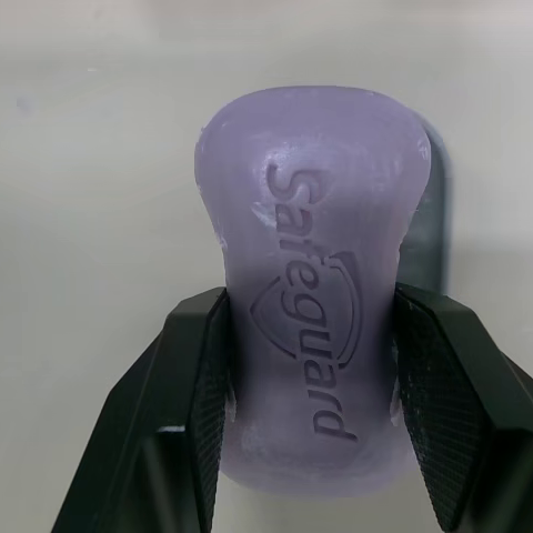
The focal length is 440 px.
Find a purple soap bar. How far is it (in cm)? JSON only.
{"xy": [313, 172], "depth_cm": 7.9}
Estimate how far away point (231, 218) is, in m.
0.086
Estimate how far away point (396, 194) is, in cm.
8.4
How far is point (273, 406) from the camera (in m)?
0.085
